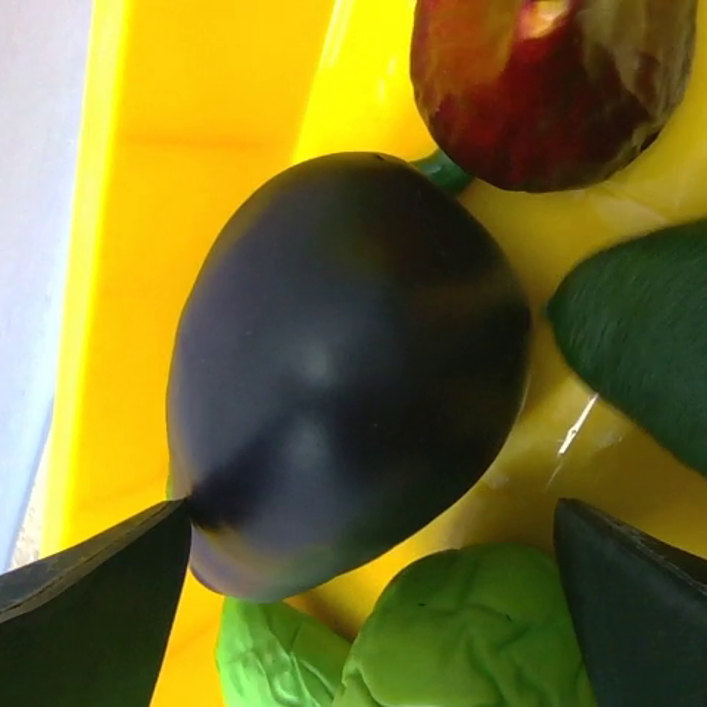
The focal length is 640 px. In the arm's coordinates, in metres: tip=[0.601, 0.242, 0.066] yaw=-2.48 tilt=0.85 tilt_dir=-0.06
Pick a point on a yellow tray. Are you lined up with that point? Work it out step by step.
Yellow tray: pixel (186, 89)
Spot straight below the gripper: (370, 518)
Gap right in the picture ~ -0.051 m
Gap up in the picture ~ 0.098 m
Picture right, in the arm's axes = (cos(yaw), sin(yaw)) = (cos(-2.48), sin(-2.48)) = (-0.789, -0.614)
Picture up, in the arm's axes = (-sin(yaw), cos(yaw)) = (0.614, -0.789)
Move = gap right * picture right + gap up * picture up = -0.051 * (-0.789, -0.614) + 0.098 * (0.614, -0.789) = (0.100, -0.046) m
New position = tip + move = (0.601, 0.242) + (0.100, -0.046) = (0.701, 0.196) m
Length of the move = sqrt(0.100**2 + (-0.046)**2) = 0.110 m
Lined up (within 0.02 m)? 0.110 >= 0.02, so no
